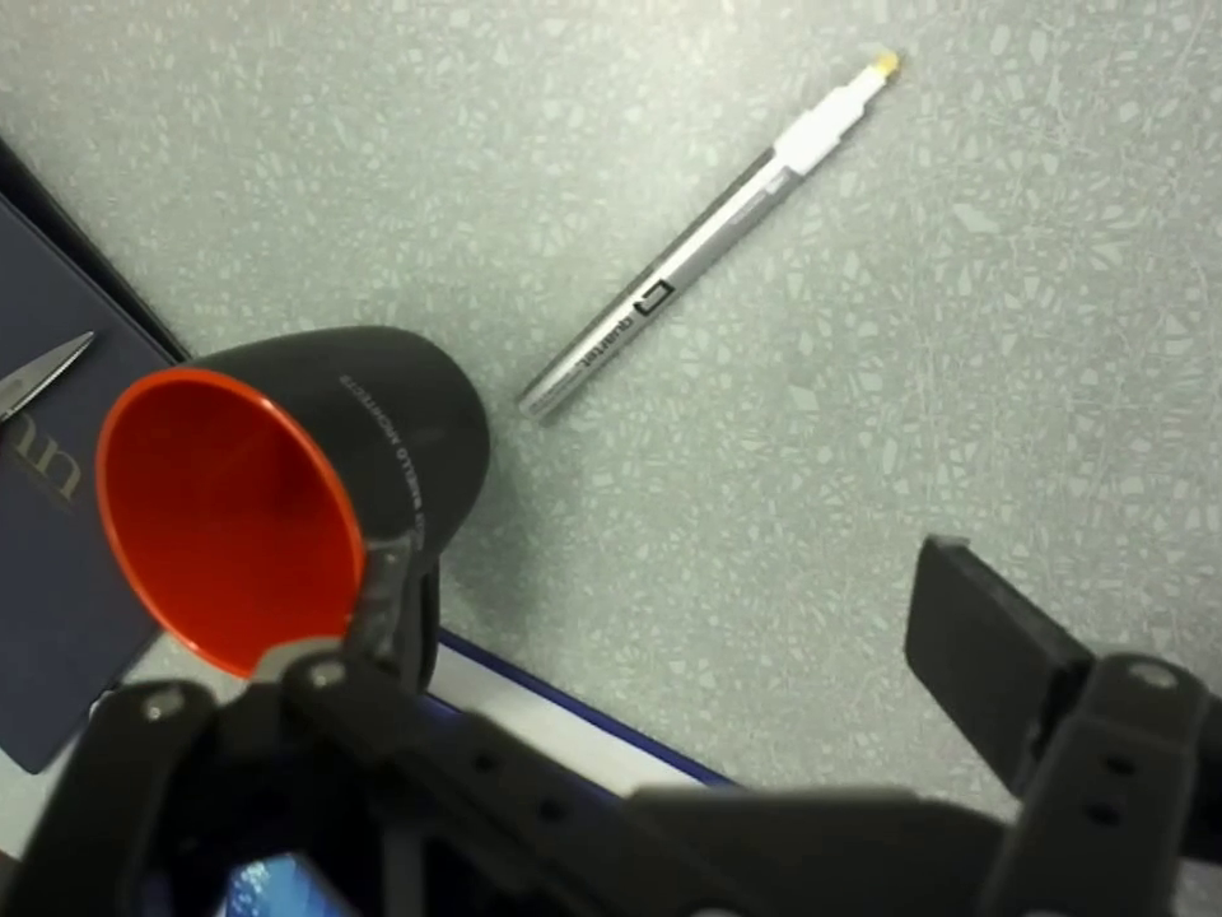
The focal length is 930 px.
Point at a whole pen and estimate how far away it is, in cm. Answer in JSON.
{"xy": [699, 248], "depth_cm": 24.2}
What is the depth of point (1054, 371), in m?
0.213
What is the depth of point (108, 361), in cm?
34.7
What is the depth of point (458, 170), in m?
0.267
